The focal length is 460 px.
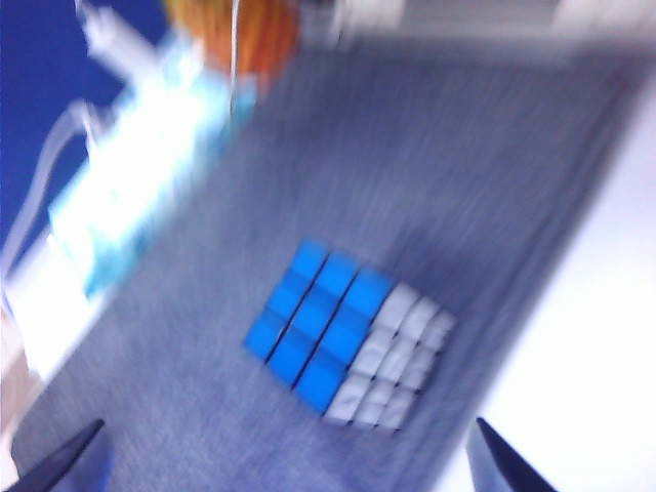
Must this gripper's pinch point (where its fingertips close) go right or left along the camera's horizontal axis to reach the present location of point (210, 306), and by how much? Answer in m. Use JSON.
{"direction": "left", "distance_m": 0.073}

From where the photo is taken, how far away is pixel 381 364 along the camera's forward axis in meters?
0.184

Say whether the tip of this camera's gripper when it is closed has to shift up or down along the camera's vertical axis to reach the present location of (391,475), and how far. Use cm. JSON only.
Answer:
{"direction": "down", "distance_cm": 6.2}

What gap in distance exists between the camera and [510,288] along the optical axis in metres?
0.212

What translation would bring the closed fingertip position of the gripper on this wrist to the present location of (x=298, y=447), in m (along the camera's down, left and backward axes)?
(0.062, 0.008, -0.134)

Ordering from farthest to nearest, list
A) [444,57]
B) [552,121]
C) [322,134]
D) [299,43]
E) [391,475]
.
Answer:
[299,43] → [322,134] → [444,57] → [552,121] → [391,475]

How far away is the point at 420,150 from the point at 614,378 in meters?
0.154

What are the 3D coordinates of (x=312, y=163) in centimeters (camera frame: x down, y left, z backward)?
(-5.7, 1.5, -32.6)

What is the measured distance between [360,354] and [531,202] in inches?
4.59

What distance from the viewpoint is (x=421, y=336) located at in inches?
8.12

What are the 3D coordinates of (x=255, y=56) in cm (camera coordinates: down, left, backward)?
(-16.4, 6.8, -40.8)

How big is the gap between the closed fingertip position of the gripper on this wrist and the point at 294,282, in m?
0.110

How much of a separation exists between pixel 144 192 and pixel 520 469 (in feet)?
1.209

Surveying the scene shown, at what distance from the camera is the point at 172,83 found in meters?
0.458

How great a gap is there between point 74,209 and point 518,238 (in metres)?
0.371

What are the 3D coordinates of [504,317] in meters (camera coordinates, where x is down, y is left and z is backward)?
(0.032, -0.076, -0.208)

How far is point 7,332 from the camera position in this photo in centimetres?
44.2

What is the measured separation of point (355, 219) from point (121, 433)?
204 mm

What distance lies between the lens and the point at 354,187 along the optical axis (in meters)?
0.293

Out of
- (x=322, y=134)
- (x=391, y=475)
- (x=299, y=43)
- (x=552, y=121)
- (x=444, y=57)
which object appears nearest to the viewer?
(x=391, y=475)

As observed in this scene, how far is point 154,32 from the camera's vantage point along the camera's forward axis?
498 mm

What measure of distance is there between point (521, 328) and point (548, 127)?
104mm

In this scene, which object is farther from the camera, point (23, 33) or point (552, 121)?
point (23, 33)

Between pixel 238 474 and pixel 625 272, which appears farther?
pixel 238 474

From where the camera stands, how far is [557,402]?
199 millimetres

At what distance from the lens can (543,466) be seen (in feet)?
0.627

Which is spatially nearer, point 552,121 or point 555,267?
point 555,267
